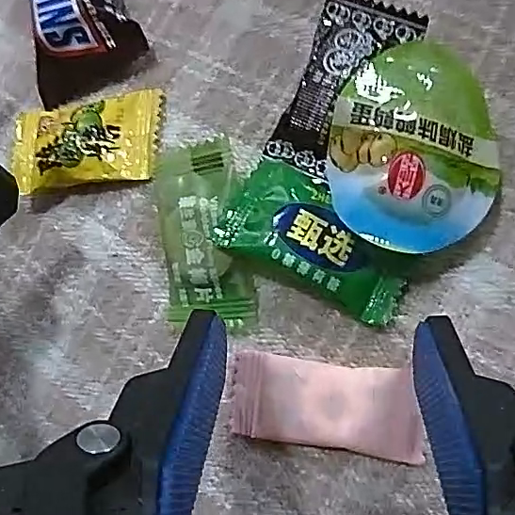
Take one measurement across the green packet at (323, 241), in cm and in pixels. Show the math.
True span ≈ 4.6 cm
Edge pixels: (233, 195), (404, 283)
Span in the image = √((404 - 233)² + (283 - 195)²) = 192 px
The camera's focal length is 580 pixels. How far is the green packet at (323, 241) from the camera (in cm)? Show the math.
Depth = focal length × true span / span in the image = 580 × 4.6 / 192 = 13.9 cm
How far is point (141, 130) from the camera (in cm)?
16.0
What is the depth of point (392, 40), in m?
0.141
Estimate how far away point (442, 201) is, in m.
0.125
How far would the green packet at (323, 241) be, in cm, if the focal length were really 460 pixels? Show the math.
Depth = focal length × true span / span in the image = 460 × 4.6 / 192 = 11.0 cm
